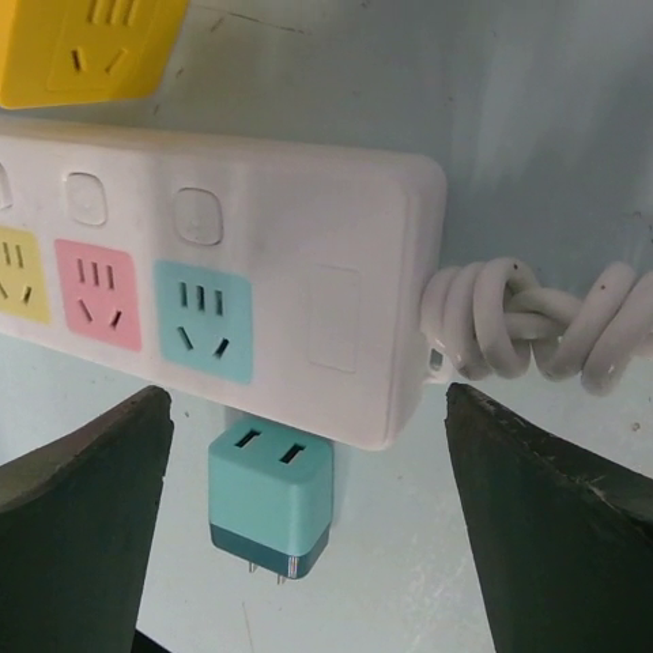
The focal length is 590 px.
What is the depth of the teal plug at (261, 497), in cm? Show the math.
Physical size ~ 4.3 cm
Edges: (210, 497), (332, 497)
Apparent size = 332 - 210 = 122 px
Depth = focal length * physical size / apparent size = 590 * 4.3 / 122 = 20.8 cm
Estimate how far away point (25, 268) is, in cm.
20.0
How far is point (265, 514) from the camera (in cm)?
19.7
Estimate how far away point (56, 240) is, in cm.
18.7
